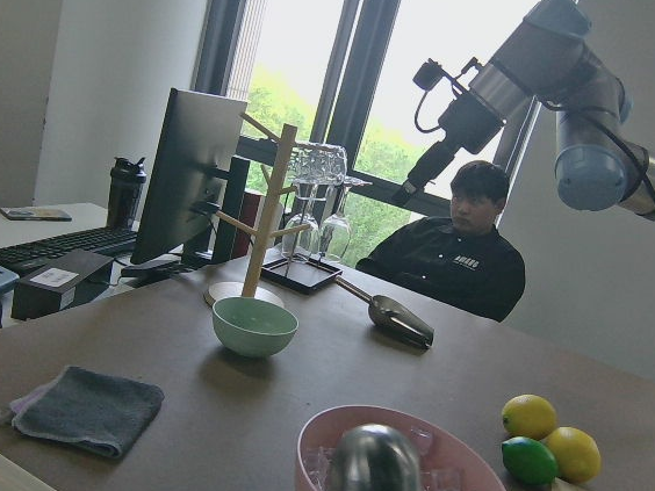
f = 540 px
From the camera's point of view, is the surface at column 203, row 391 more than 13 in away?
Yes
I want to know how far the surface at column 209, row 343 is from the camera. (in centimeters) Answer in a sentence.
From where the picture was taken, the surface at column 209, row 343 is about 84.0 cm away.
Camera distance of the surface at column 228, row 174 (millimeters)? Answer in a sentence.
The surface at column 228, row 174 appears at a camera distance of 1090 mm.
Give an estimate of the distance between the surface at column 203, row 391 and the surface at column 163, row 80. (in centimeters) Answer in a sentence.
The segment joining the surface at column 203, row 391 and the surface at column 163, row 80 has a length of 213.7 cm.
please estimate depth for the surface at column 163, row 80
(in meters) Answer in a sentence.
Seen from the camera, the surface at column 163, row 80 lies at a depth of 2.537 m.
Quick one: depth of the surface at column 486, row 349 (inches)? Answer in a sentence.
The surface at column 486, row 349 lies at roughly 45.6 in from the camera.
